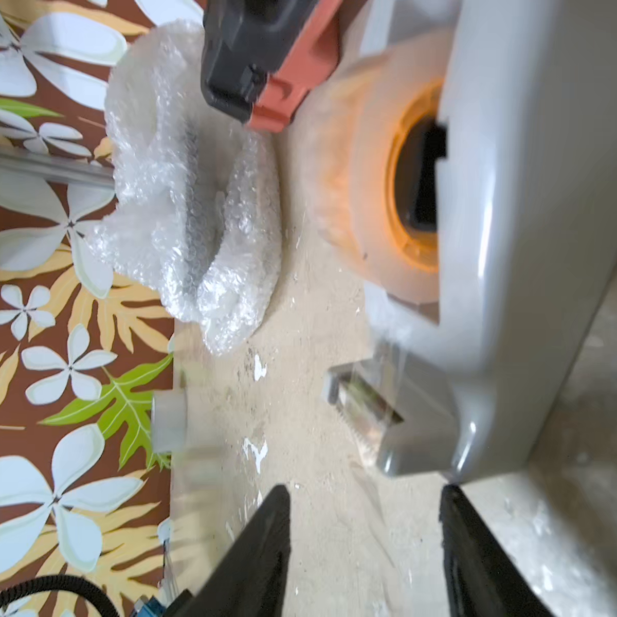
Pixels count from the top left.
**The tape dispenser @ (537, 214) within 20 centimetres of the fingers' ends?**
Yes.

